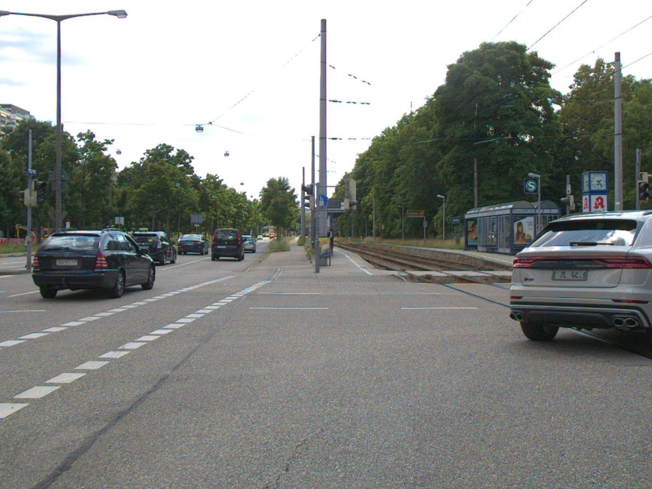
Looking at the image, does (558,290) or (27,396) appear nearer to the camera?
(27,396)

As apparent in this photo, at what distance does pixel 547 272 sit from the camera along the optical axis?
9161mm

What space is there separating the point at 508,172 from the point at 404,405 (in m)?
68.6

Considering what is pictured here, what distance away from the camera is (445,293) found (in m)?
18.9

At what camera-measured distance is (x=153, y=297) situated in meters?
17.2

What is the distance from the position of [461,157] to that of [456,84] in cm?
701

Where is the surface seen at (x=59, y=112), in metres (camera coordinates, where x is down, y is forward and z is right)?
(-5.28, 32.40, -11.19)

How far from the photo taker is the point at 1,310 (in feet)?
46.8

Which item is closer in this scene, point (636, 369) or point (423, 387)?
point (423, 387)

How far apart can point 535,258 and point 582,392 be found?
8.74ft

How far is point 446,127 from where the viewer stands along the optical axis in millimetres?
74742

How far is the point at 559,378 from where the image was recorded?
7581 mm

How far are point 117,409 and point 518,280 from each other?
5104mm

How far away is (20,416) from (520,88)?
7217 cm

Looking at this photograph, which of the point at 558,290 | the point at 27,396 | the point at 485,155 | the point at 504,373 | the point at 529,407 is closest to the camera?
the point at 529,407

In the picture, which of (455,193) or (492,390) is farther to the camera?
(455,193)

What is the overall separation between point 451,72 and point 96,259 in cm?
6218

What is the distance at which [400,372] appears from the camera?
793 cm

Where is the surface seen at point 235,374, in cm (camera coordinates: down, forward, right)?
(128, 800, -94)

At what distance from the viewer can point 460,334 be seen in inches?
430

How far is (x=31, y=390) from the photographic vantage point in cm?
717

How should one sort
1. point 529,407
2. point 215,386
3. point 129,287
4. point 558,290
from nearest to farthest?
point 529,407, point 215,386, point 558,290, point 129,287

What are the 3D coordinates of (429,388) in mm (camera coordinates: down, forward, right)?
(1278, 7178, 962)
